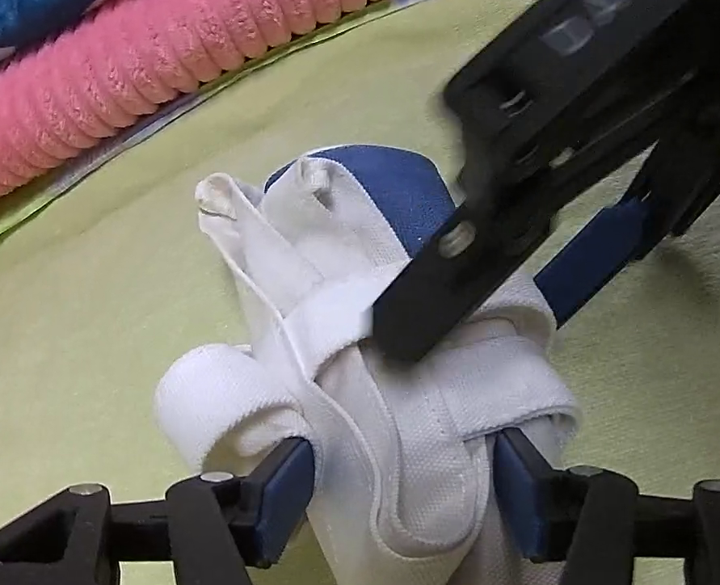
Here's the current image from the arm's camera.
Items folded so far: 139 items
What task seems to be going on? Grippers seem to be handling or folding a white cloth item with straps.
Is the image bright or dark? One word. Bright
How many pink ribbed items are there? Just one
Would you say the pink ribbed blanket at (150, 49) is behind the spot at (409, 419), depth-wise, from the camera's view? yes
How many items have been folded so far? So far, 139 items have been folded.
